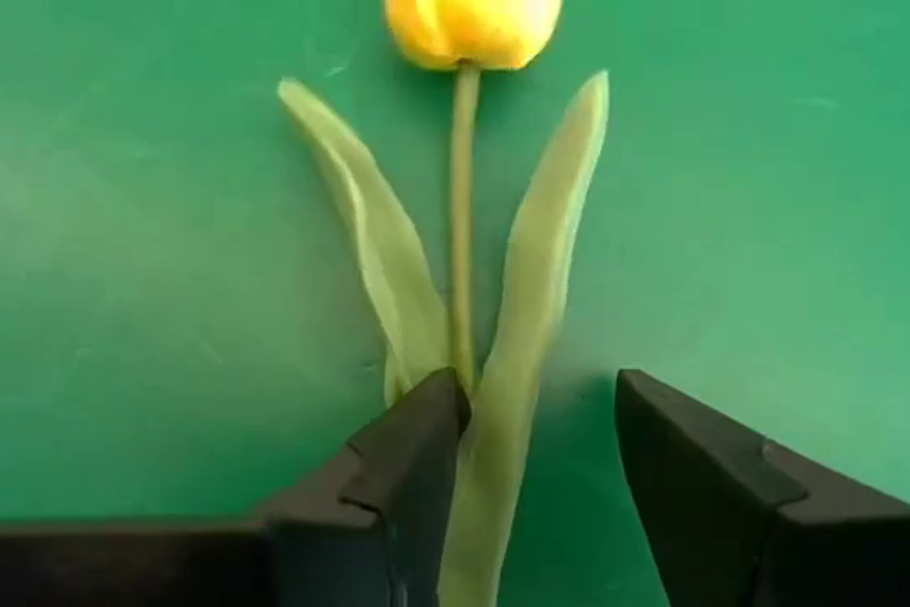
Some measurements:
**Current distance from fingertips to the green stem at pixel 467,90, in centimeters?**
6.3 cm

